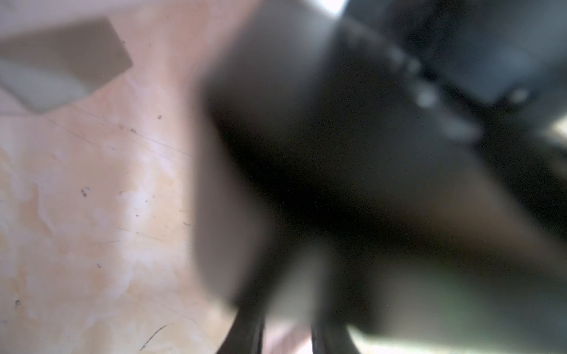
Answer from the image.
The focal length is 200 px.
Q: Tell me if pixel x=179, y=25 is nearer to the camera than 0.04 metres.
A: no
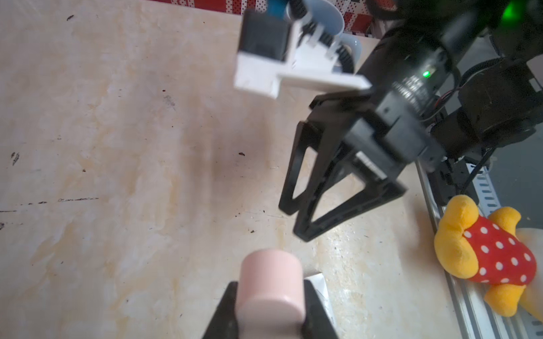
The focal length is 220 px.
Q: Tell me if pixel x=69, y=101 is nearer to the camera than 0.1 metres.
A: no
